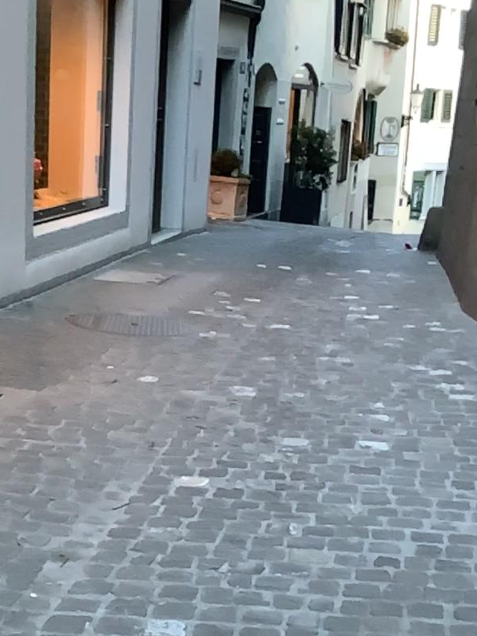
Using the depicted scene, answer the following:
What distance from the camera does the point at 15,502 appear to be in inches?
150

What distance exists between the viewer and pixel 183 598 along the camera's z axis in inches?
124

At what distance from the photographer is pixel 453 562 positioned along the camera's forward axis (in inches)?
136

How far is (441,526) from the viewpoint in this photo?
147 inches

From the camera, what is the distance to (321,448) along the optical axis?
4.54m
